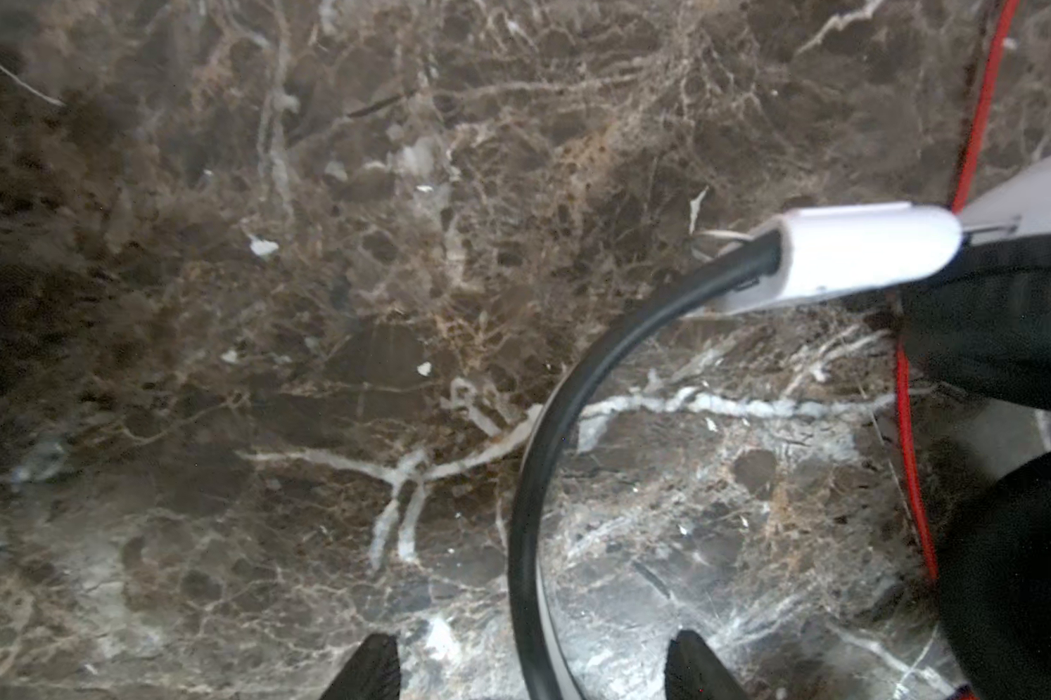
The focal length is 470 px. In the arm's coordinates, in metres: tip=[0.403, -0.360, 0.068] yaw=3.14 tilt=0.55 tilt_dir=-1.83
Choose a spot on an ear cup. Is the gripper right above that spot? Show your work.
Ear cup: pixel (1035, 553)
Spot straight below the gripper: (499, 581)
Error right in the image ≈ 0.162 m
Error up in the image ≈ 0.007 m
Image right, in the arm's axes = (cos(yaw), sin(yaw)) = (cos(3.14), sin(3.14)) = (-1.000, 0.002)
Image up, in the arm's axes = (-sin(yaw), cos(yaw)) = (-0.002, -1.000)
Move = error right × image right + error up × image up = 0.162 × (-1.000, 0.002) + 0.007 × (-0.002, -1.000) = (-0.162, -0.007) m
Goal = tip + move = (0.403, -0.360) + (-0.162, -0.007) = (0.241, -0.367) m
Length of the move = √((-0.162)² + (-0.007)²) = 0.162 m
Lined up (within 0.02 m)? 0.162 ≥ 0.02, so no
